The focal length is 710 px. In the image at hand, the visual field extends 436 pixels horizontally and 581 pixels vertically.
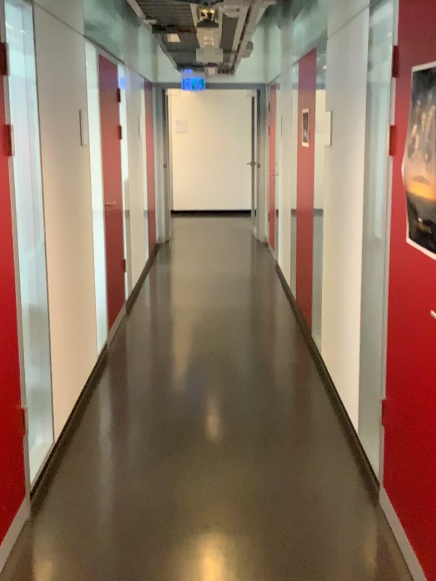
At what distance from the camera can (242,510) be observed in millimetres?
3066

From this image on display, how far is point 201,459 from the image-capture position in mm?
3519

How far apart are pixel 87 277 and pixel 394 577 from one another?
2511 mm

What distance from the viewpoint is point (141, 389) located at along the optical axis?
14.6ft

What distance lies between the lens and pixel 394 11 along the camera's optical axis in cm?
295

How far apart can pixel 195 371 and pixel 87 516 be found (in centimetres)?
179

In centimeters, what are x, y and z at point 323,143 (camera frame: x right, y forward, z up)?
(67, 445, 94)

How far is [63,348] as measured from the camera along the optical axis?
3.75 m

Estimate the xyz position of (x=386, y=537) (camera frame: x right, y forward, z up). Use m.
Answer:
(0.67, 2.83, -0.97)

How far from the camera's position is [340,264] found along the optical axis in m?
3.89

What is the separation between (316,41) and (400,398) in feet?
9.55

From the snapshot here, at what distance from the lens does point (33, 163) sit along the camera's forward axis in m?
3.01

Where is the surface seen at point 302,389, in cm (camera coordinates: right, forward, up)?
(52, 434, -60)

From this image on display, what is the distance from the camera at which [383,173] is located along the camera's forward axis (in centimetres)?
302

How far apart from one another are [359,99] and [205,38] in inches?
74.5

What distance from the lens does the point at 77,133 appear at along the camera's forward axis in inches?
155

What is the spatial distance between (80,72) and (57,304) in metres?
1.39
